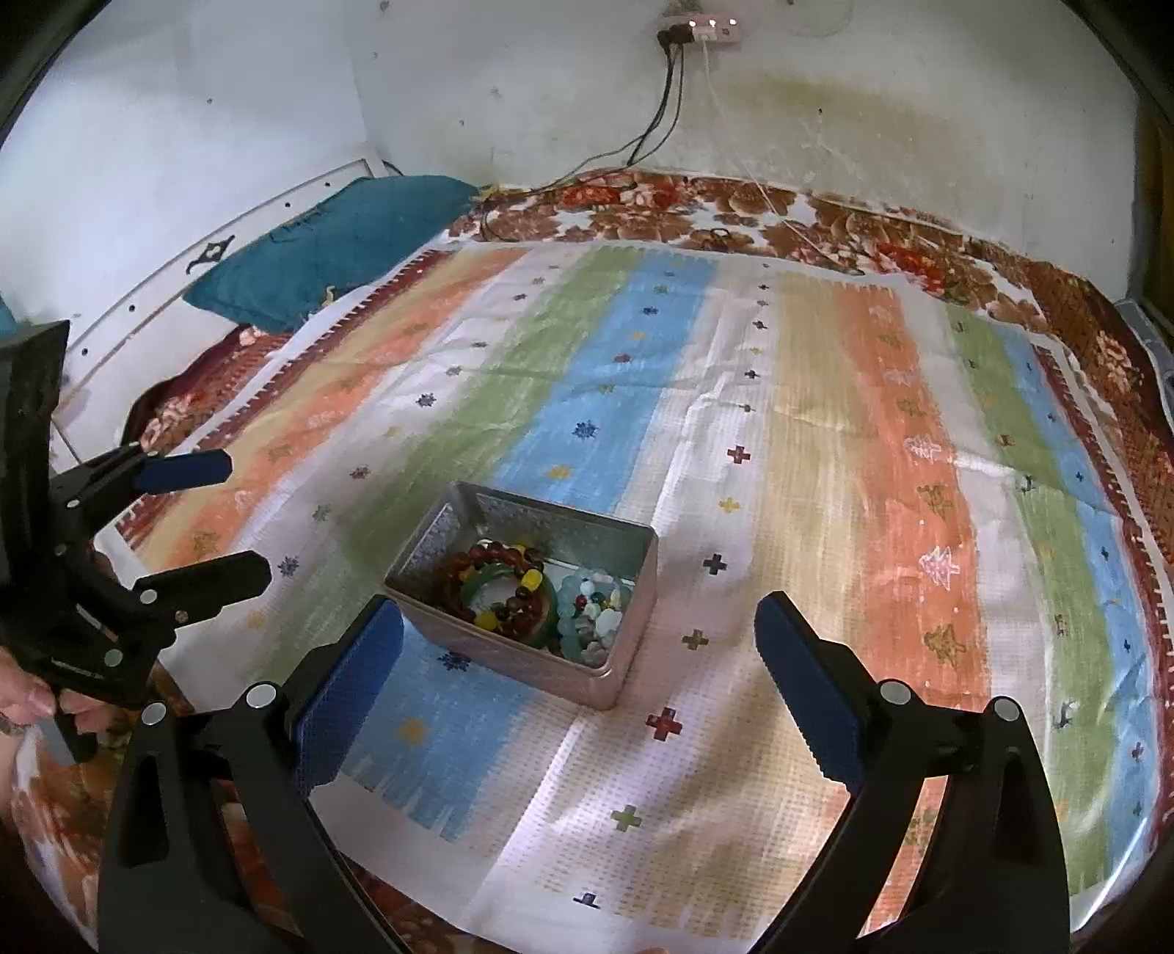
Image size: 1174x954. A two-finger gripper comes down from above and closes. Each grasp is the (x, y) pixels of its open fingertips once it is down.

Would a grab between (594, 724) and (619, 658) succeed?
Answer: No

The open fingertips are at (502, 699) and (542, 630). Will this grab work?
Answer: Yes

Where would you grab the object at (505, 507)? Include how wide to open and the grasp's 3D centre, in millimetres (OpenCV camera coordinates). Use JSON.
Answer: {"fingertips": [[447, 671], [472, 607]], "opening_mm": 44, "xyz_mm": [-74, 93, 246]}

